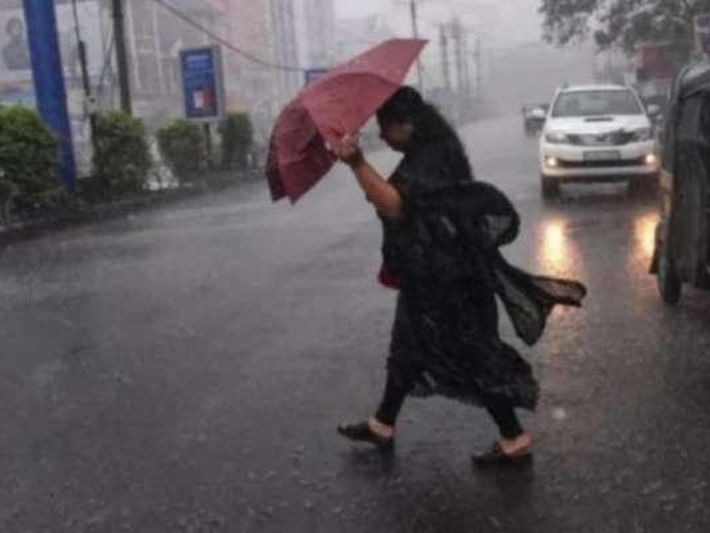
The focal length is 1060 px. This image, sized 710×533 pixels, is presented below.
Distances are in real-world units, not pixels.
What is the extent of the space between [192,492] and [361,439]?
2.80ft

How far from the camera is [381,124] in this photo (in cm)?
434

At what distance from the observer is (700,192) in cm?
622

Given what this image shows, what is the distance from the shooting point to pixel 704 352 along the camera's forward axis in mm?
6213

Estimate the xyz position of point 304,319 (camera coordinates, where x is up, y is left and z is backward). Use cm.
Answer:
(-40, 38, -799)

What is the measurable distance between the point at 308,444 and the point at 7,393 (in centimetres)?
229

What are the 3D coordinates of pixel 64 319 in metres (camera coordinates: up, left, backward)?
(-0.43, 2.40, -8.71)

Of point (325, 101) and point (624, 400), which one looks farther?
point (624, 400)

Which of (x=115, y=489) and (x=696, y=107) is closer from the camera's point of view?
(x=115, y=489)

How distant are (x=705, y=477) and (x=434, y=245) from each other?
4.61 feet

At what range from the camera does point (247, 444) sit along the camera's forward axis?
16.4ft

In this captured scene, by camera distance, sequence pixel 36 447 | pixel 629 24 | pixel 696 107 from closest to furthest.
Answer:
pixel 36 447, pixel 696 107, pixel 629 24

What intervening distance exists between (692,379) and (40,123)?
44.9 feet

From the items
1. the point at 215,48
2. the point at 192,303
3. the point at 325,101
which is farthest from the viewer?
the point at 215,48

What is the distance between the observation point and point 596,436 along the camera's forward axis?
190 inches

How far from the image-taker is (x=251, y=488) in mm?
4410

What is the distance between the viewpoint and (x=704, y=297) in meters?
7.81

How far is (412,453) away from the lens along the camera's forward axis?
474 cm

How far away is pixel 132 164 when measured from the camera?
69.4 feet

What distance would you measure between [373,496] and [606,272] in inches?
214

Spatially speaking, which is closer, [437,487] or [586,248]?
[437,487]

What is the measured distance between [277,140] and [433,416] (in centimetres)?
179

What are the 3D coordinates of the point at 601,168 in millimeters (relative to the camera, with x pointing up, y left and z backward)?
(1417, -3566, -15431)
